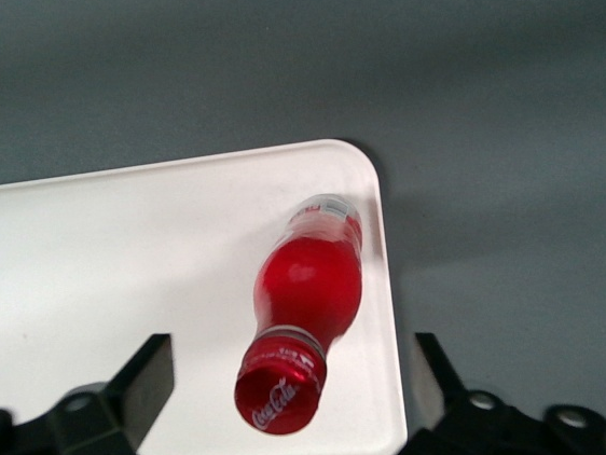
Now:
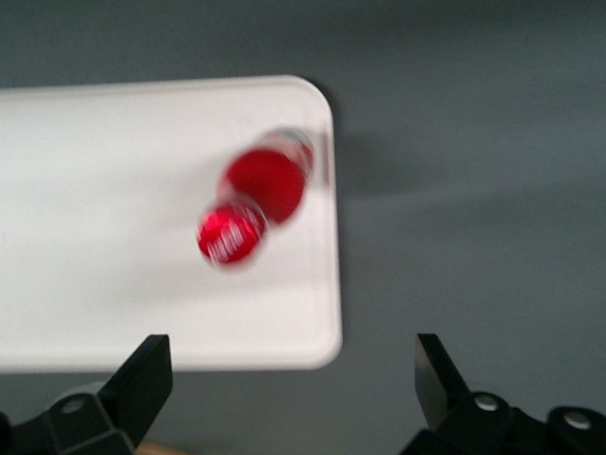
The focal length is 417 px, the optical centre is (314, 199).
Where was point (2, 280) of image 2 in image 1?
[26, 384]
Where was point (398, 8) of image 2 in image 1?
[445, 50]
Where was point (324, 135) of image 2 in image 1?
[370, 201]
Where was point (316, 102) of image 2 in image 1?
[358, 164]
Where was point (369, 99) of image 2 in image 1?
[419, 156]
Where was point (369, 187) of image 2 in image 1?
[428, 255]
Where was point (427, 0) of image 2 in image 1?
[478, 38]
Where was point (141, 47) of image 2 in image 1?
[160, 123]
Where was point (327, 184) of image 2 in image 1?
[378, 257]
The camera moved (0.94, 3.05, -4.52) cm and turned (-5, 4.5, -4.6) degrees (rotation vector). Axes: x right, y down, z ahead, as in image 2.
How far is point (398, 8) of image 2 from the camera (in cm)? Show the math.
Same point in image 1: (445, 50)
Lens distortion: small
With the camera's turn undone = (445, 50) rotated by (5, -4.5, 4.6) degrees = (427, 22)
Shift in x = 427 - 398 = 29 px
Pixels from centre = 427 - 314 = 113 px
Depth = (focal length · move right - pixels from centre · move ahead) / shift = (417 · 0.94 - 113 · (-4.52)) / 29 = (391.98 - (-510.76)) / 29 = 902.74 / 29 = 31.1 cm
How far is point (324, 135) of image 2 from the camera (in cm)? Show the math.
Same point in image 1: (370, 201)
Lens distortion: small
With the camera's turn undone = (370, 201) rotated by (5, -4.5, 4.6) degrees = (338, 168)
Shift in y = 168 - 135 = 33 px
Pixels from centre = 168 - 199 = -31 px
Depth = (focal length · move down - pixels from centre · move ahead) / shift = (417 · 3.05 - (-31) · (-4.52)) / 33 = (1271.85 - 140.12) / 33 = 1131.73 / 33 = 34.3 cm
